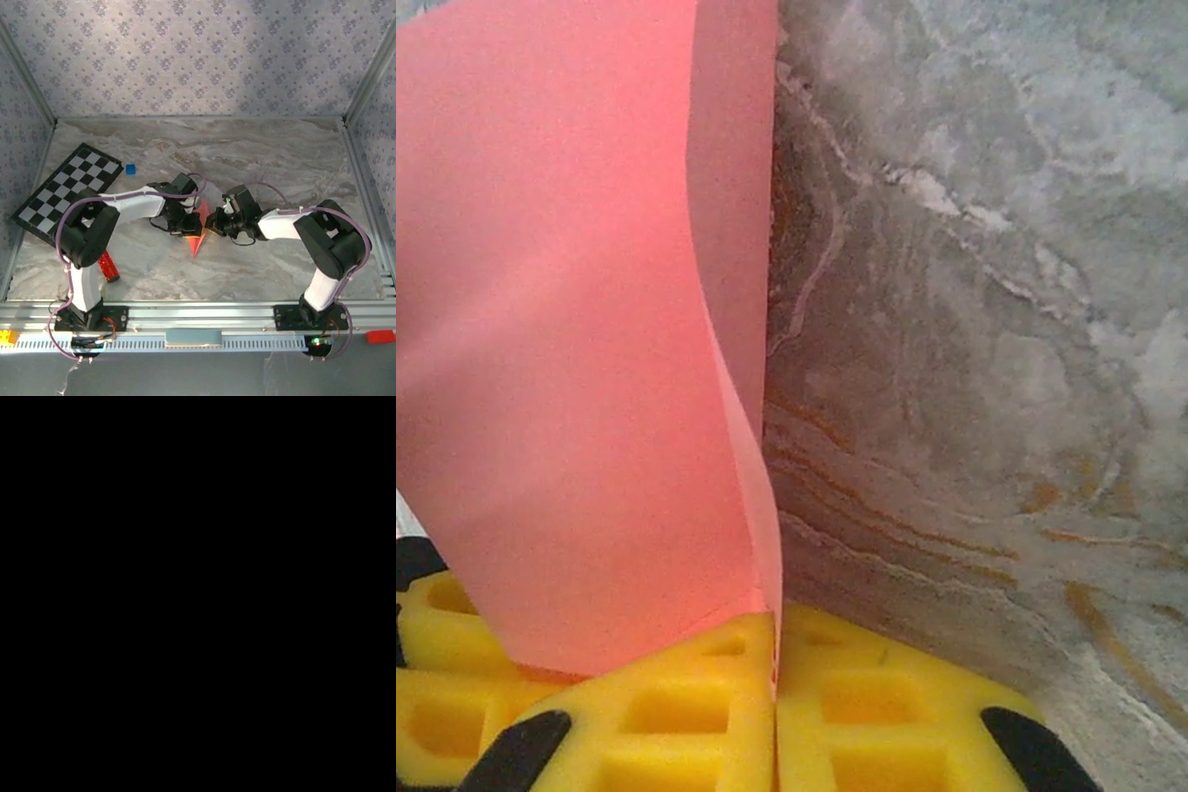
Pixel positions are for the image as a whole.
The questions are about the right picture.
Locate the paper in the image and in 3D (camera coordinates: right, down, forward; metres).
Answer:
(537, 330), at (-0.038, -0.010, 0.094)

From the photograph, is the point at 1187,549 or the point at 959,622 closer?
the point at 1187,549

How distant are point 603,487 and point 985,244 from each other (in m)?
0.065

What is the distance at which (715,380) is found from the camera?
9.5 cm

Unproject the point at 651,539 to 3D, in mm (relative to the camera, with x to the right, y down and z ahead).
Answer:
(-22, 23, 101)

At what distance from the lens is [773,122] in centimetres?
8.7

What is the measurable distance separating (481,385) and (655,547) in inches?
1.45

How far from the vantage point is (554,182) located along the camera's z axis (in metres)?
0.090

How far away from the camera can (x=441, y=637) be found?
10.3cm

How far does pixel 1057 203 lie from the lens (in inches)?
2.59

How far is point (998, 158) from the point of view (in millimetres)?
69

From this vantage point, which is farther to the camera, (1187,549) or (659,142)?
(659,142)

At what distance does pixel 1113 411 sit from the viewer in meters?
0.067

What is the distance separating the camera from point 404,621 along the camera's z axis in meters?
0.102

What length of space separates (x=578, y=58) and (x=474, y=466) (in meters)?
0.062

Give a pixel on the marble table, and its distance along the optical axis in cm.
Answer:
[1032,330], 7.1 cm

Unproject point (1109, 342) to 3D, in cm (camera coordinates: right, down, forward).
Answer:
(3.2, -0.5, 6.5)

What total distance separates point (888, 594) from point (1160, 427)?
46 millimetres

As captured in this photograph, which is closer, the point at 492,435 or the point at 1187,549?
the point at 1187,549
